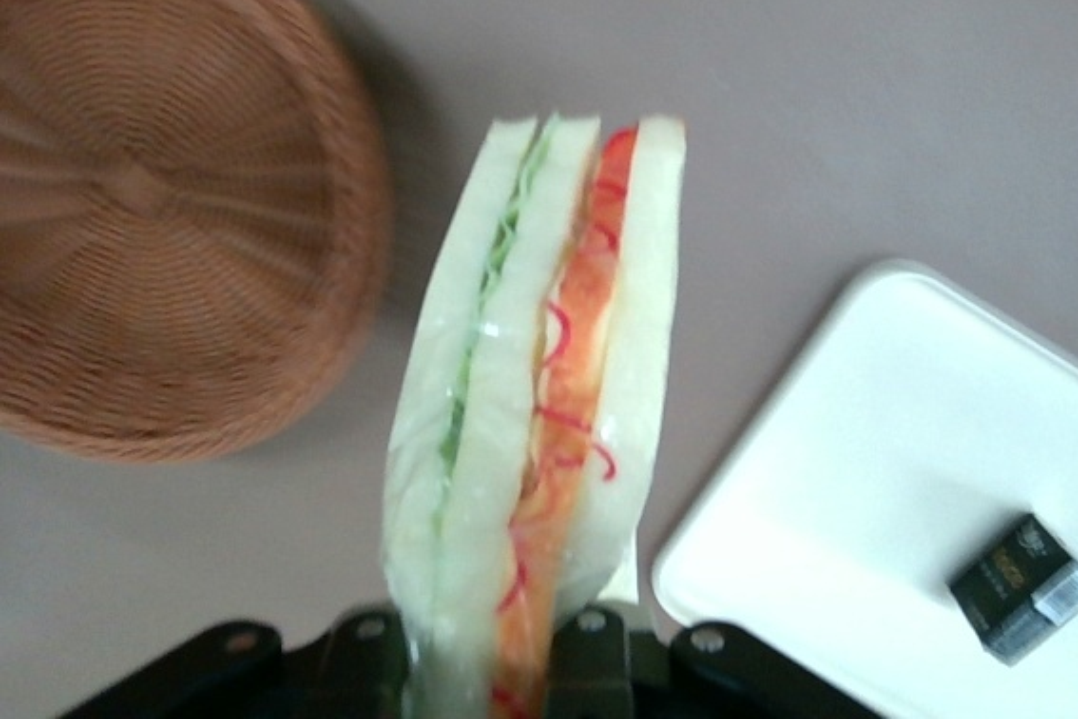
Hey, how wide's the box @ (x=1025, y=586)? Roughly is fine. Tell me briefly.
I'd say 0.07 metres.

Between the box @ (x=1025, y=586) and the sandwich @ (x=535, y=415), what's closest to the camera? Tell me briefly.
the sandwich

What's the depth of the basket @ (x=154, y=170) in this frame? Roughly is fine. Tell me briefly.
0.40 metres, roughly.

